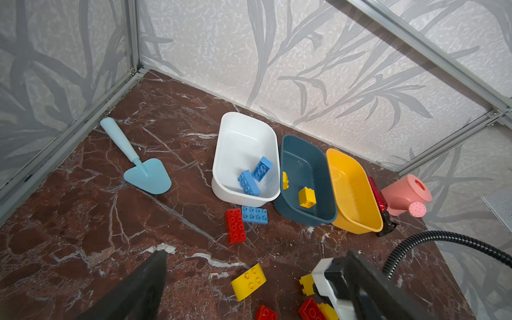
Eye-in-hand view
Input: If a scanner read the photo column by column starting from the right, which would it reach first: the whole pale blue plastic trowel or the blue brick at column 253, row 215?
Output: the blue brick
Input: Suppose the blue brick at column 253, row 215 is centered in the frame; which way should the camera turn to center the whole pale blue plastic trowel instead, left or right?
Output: left
